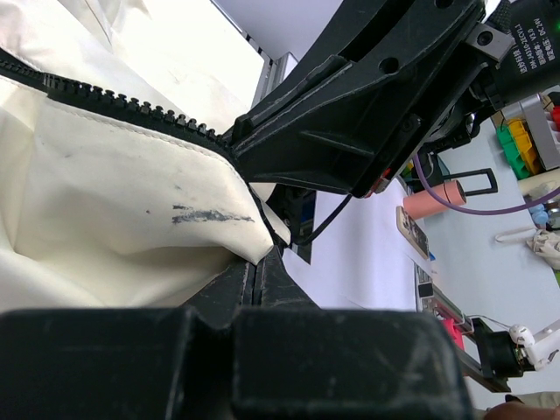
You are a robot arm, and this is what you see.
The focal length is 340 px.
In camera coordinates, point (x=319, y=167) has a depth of 0.17 metres.
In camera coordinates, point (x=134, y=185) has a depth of 0.10 metres.
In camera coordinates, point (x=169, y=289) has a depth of 0.12 metres.
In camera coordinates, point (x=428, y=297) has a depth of 0.75 metres.
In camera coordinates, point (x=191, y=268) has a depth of 0.12 metres.
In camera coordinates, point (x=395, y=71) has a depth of 0.14 metres.
